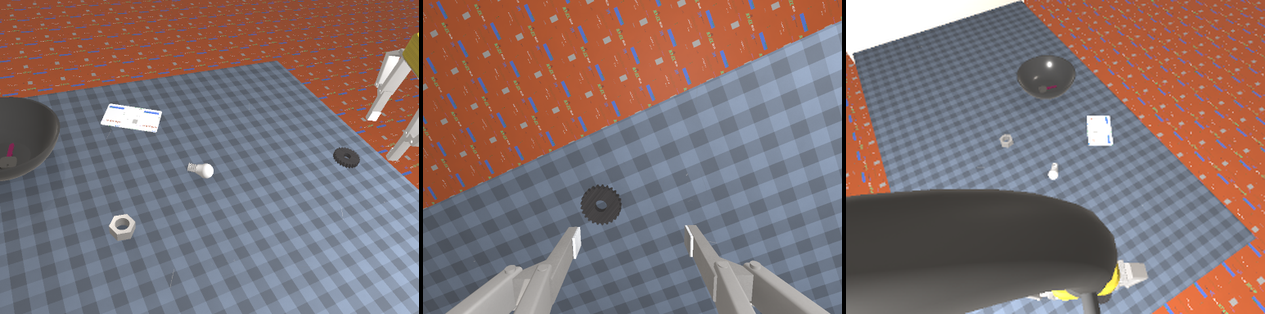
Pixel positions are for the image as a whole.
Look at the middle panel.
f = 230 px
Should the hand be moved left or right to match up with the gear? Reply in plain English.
Going by the photo, left.
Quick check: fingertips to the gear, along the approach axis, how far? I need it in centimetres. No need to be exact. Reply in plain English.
7cm more.
